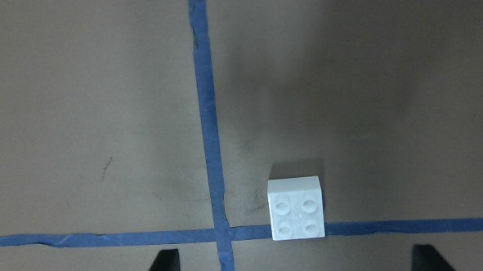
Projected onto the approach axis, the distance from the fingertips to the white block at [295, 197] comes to 6.3 centimeters.
